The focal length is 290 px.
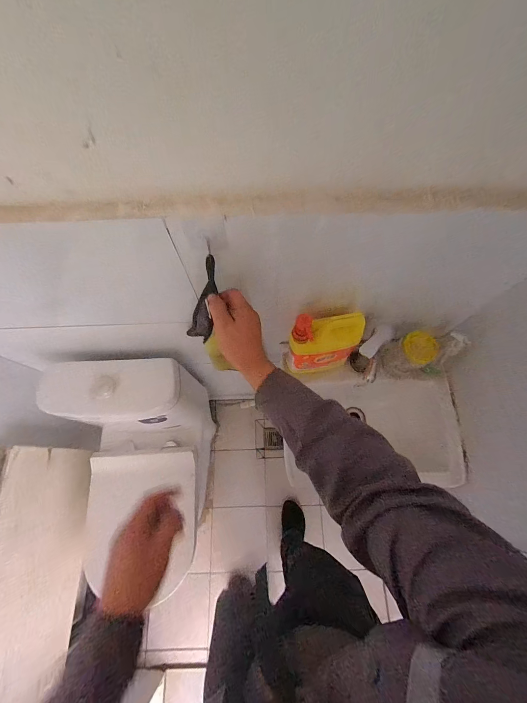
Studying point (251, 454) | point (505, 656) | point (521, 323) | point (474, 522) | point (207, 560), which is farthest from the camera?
point (251, 454)

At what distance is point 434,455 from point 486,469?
116 mm

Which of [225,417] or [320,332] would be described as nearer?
[320,332]

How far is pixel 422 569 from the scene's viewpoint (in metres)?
0.25

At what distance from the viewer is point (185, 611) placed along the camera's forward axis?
1104 mm

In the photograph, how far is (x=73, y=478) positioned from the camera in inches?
36.92

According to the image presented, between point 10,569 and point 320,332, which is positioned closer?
point 320,332

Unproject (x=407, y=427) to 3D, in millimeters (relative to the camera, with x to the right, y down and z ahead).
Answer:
(376, 199, 744)

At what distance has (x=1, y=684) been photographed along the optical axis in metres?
0.69

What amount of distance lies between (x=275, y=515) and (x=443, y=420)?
0.90 metres

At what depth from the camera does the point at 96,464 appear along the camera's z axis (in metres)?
0.96

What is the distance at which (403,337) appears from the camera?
2.066 ft

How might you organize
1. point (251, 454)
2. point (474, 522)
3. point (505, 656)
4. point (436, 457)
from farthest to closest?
point (251, 454)
point (436, 457)
point (474, 522)
point (505, 656)

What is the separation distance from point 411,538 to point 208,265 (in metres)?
0.41

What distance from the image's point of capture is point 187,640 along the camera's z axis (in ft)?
3.52

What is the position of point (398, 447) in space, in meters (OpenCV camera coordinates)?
(0.365, 0.261, 0.773)

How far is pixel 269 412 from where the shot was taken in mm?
406

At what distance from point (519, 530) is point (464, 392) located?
27.1 cm

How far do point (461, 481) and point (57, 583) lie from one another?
1165mm

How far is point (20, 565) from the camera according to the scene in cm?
77.0

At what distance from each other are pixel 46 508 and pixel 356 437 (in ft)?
3.22

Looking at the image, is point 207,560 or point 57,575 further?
point 207,560

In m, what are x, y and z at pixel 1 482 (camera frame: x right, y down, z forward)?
(-0.689, 0.345, 0.749)
